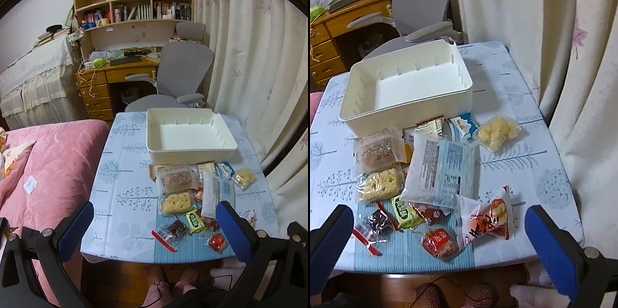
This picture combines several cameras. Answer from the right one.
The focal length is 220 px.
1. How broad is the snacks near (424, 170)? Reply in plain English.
The breadth of the snacks near (424, 170) is about 123 mm.
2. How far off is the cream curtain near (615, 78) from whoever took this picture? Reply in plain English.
The camera's distance to the cream curtain near (615, 78) comes out to 182 mm.
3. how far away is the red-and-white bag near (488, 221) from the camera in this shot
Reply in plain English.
Relative to the camera, the red-and-white bag near (488, 221) sits at a depth of 315 mm.
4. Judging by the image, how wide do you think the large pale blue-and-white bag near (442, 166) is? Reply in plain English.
The large pale blue-and-white bag near (442, 166) is approximately 123 mm in width.
